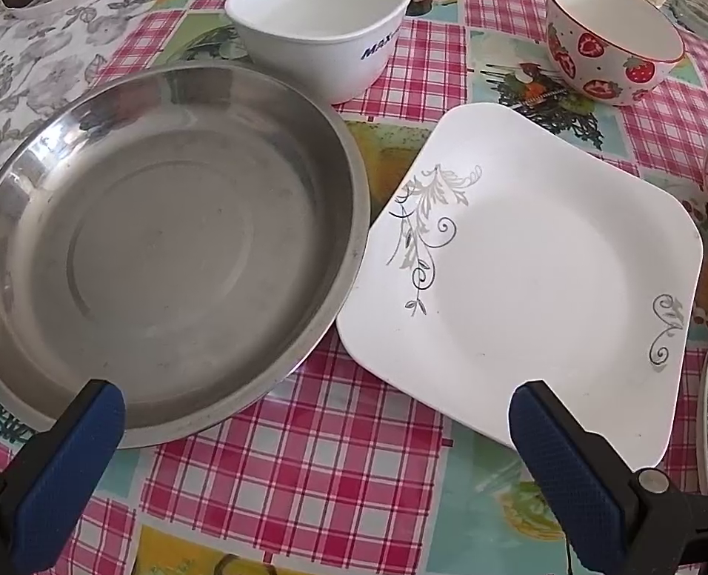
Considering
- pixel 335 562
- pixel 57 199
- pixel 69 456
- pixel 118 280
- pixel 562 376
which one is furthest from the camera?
pixel 57 199

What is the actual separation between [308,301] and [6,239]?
19.2 centimetres

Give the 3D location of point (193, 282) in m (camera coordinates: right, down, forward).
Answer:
(-0.082, -0.002, 0.222)

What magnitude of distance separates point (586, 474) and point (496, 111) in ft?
0.69

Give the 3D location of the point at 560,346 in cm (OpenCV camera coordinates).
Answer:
(9.9, 2.9, 20.2)

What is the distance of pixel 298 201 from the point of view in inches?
9.57

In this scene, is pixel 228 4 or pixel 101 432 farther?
pixel 228 4

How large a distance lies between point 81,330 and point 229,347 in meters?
0.09

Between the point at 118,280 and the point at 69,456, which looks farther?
the point at 118,280

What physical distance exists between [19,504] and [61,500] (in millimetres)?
13

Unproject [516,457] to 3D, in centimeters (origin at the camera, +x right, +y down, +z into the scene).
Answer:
(7.3, 7.6, 18.5)

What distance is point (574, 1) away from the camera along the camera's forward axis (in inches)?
11.01

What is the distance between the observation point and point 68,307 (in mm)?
215

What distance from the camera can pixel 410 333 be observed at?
0.633ft

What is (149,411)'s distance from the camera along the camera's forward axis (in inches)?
7.43

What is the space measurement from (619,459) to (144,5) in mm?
491

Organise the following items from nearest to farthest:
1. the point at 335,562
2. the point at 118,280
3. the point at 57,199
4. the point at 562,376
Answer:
1. the point at 335,562
2. the point at 562,376
3. the point at 118,280
4. the point at 57,199

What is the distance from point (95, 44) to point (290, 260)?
1.007 ft

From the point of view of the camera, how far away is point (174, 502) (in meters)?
0.17

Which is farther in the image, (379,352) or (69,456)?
(379,352)

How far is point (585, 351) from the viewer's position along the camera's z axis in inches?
7.89

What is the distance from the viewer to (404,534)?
0.17m

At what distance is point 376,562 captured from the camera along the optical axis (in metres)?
0.17
